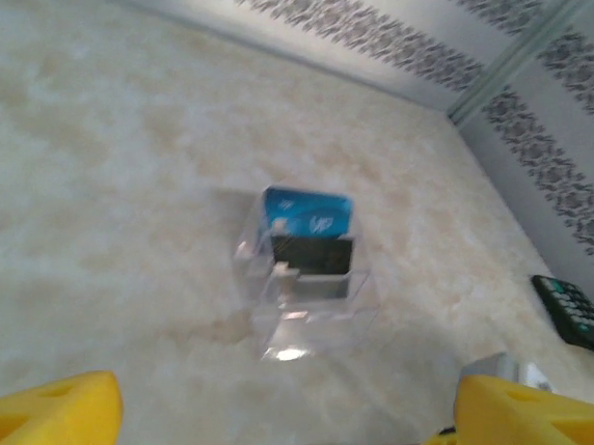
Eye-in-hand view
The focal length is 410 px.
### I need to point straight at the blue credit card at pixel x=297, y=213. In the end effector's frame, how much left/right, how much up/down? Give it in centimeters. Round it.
right: 1, down: 5

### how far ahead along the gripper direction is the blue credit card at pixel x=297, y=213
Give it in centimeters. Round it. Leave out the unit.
25

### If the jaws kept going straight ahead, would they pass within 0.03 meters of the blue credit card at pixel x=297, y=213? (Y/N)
N

